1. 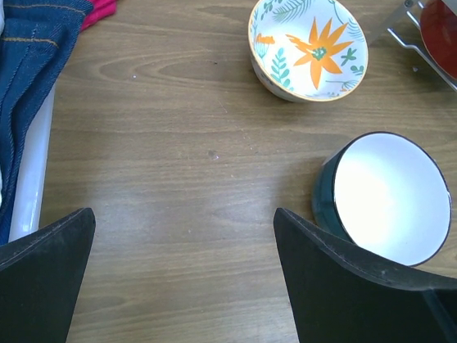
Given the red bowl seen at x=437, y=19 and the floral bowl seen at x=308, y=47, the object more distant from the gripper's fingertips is the red bowl.
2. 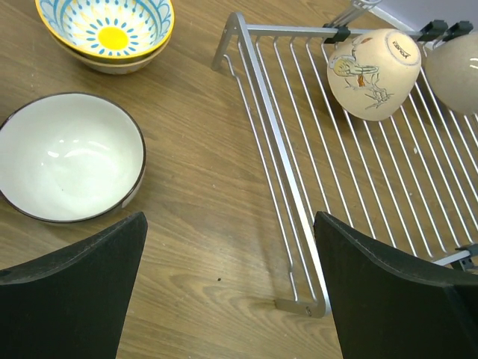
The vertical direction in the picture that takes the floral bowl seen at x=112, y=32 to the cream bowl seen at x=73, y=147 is down.
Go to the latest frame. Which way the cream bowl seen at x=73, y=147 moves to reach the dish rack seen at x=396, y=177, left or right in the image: right.
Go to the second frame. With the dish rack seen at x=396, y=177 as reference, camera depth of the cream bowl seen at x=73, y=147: closer.
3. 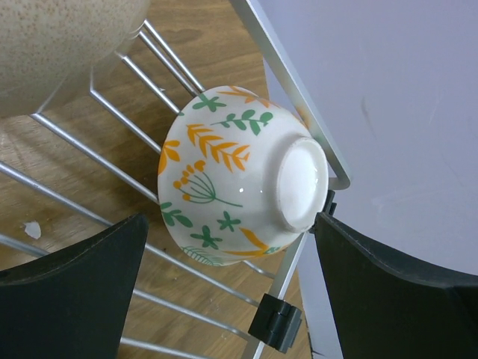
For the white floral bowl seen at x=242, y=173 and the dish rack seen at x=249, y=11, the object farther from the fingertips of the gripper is the dish rack.
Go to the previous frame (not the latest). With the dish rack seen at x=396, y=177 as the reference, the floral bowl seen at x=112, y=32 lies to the left in the picture.
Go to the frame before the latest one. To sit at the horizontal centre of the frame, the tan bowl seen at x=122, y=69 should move right.
